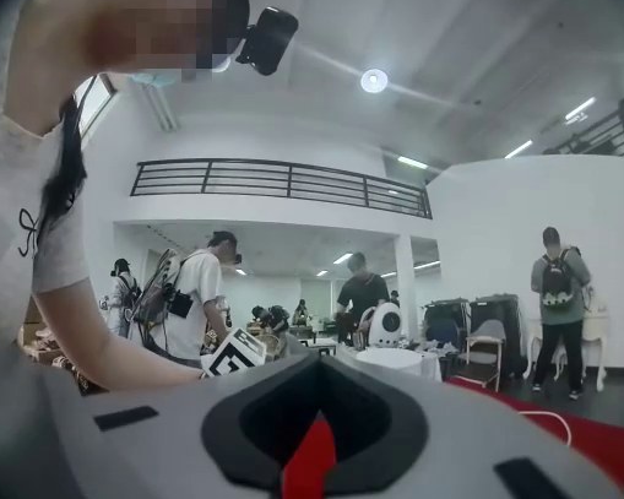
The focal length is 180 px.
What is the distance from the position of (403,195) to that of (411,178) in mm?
2626

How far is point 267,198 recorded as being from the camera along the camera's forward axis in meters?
3.017

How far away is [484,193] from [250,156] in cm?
413.5

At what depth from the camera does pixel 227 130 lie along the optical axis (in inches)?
134.64

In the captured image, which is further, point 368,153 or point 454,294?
point 368,153

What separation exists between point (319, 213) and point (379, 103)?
347.6 cm

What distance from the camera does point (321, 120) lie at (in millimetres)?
4018

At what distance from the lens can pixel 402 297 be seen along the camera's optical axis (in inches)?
120.79

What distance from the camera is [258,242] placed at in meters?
4.275

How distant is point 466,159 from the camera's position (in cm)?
486.2

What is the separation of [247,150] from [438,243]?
419.1 cm

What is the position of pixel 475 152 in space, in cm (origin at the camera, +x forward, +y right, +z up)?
(466.0, 541.5, 346.0)

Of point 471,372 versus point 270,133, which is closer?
point 471,372

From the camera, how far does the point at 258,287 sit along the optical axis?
6.381 metres

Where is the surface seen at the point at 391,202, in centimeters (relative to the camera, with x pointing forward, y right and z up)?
(362.7, 163.9, 99.5)

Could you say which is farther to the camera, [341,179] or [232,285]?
[232,285]

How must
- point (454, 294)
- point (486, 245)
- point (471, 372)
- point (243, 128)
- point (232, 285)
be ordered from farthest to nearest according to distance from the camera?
point (232, 285)
point (243, 128)
point (454, 294)
point (486, 245)
point (471, 372)

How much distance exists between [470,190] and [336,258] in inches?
145.38

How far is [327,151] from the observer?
12.198 ft

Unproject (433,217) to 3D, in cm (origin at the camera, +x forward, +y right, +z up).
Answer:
(343.3, 252.6, 71.7)

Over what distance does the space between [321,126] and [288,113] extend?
32.52 inches

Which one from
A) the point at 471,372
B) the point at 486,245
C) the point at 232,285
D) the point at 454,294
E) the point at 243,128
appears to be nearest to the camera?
the point at 471,372

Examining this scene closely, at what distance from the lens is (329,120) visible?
13.460ft
